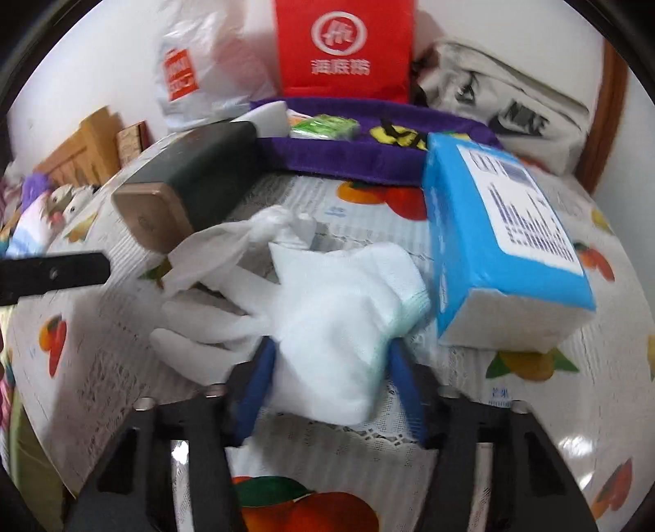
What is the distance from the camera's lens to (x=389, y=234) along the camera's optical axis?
18.0cm

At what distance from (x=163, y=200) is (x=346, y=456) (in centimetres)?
17.4

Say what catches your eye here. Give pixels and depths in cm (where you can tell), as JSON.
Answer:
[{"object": "crumpled white tissue", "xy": [245, 237], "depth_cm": 13.7}, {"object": "blue tissue pack", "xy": [500, 228], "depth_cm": 9.9}, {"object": "bed", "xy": [99, 148]}, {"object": "white glove", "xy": [343, 312], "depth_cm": 11.0}]

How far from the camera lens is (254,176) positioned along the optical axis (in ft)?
0.700

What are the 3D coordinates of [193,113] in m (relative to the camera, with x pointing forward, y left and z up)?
(0.348, 0.264, 0.313)

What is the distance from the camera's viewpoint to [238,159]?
183 millimetres

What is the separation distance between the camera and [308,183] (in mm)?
222

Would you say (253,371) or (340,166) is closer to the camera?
(253,371)

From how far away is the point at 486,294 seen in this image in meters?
0.084

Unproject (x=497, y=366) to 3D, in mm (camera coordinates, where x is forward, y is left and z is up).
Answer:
(114, -93, -50)

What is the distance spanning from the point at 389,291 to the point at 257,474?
109 millimetres

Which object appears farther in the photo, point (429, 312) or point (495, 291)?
point (429, 312)

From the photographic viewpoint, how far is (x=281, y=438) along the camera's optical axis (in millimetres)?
99

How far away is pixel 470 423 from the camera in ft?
0.188

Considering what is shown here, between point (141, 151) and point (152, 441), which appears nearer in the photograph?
point (152, 441)

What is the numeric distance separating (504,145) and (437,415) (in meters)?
0.443

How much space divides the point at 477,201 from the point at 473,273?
5.0cm

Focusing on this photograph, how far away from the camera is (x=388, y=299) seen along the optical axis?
11.5 cm
